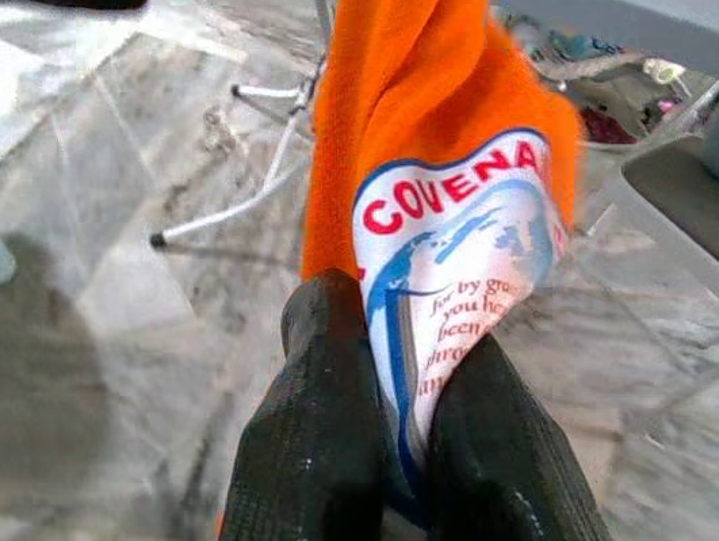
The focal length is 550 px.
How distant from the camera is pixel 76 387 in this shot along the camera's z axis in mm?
881

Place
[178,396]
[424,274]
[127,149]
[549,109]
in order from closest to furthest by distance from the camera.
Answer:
[424,274], [549,109], [178,396], [127,149]

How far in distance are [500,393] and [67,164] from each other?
1252 millimetres

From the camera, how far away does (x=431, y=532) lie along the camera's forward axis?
0.062 metres

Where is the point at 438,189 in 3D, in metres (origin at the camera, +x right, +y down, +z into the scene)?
(0.011, -0.011, 0.076)

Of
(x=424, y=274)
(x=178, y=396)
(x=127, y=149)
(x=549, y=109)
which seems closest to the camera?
(x=424, y=274)

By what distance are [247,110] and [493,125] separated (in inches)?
54.21

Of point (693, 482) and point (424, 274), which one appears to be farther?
point (693, 482)

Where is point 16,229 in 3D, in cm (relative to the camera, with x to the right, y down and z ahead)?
(-64.4, -7.6, 100.7)

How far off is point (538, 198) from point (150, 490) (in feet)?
2.955

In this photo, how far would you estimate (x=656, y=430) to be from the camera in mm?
1157

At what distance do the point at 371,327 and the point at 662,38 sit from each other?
647 mm

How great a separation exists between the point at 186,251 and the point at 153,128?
0.355 metres

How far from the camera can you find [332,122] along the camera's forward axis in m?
0.106

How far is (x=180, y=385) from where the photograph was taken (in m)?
0.930

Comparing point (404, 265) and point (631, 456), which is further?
point (631, 456)

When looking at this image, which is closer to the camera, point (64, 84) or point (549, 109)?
point (549, 109)

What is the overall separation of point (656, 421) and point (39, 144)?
1.385m

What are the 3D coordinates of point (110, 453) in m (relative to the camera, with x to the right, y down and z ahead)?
(-0.392, 0.288, 0.843)

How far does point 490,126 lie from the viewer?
85 millimetres

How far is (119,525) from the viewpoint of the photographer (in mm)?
795

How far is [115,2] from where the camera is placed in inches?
9.46

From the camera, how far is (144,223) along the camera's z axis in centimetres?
109.6
